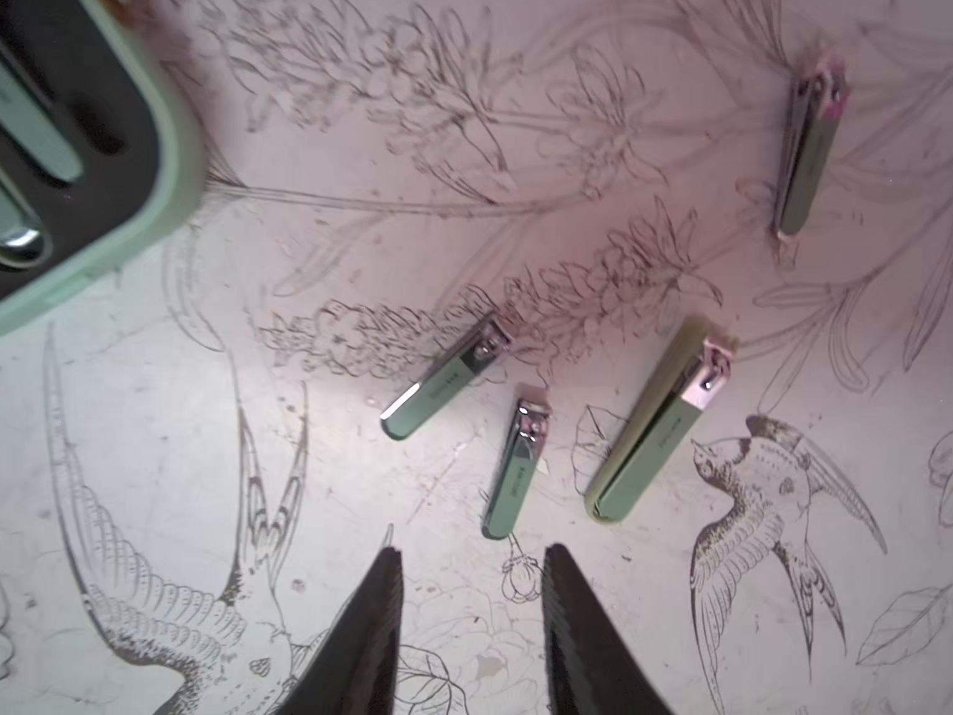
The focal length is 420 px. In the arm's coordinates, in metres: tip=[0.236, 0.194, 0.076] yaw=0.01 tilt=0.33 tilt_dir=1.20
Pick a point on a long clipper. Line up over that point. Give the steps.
Long clipper: pixel (656, 419)
Going straight down, the gripper lands at: (453, 443)
Gap right in the image ≈ 0.077 m
Gap up in the image ≈ 0.010 m
Image right, in the arm's axes = (cos(yaw), sin(yaw)) = (cos(0.01), sin(0.01)) = (1.000, 0.010)
Image up, in the arm's axes = (-sin(yaw), cos(yaw)) = (-0.010, 1.000)
Move = gap right × image right + gap up × image up = 0.077 × (1.000, 0.010) + 0.010 × (-0.010, 1.000) = (0.077, 0.011) m
Goal = tip + move = (0.236, 0.194) + (0.077, 0.011) = (0.313, 0.205) m
Length of the move = √(0.077² + 0.011²) = 0.078 m
Already lined up (within 0.02 m)? 0.078 ≥ 0.02, so no
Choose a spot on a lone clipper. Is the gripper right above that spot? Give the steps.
Lone clipper: pixel (807, 147)
Going straight down, the gripper lands at: (453, 443)
Gap right in the image ≈ 0.125 m
Gap up in the image ≈ 0.104 m
Image right, in the arm's axes = (cos(yaw), sin(yaw)) = (cos(0.01), sin(0.01)) = (1.000, 0.010)
Image up, in the arm's axes = (-sin(yaw), cos(yaw)) = (-0.010, 1.000)
Move = gap right × image right + gap up × image up = 0.125 × (1.000, 0.010) + 0.104 × (-0.010, 1.000) = (0.124, 0.105) m
Goal = tip + move = (0.236, 0.194) + (0.124, 0.105) = (0.360, 0.299) m
Length of the move = √(0.124² + 0.105²) = 0.162 m
Lined up (within 0.02 m)? 0.162 ≥ 0.02, so no
